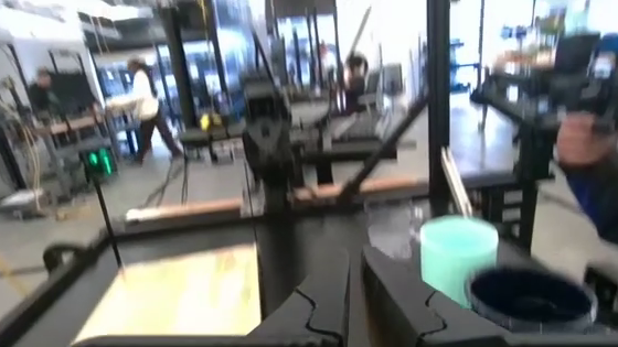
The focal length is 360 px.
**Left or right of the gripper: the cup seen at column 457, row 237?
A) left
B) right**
B)

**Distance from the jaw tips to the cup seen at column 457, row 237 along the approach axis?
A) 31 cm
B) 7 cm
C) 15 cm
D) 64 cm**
A)

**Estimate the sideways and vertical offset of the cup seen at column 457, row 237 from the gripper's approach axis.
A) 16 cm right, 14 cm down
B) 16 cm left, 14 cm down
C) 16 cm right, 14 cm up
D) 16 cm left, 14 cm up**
A)

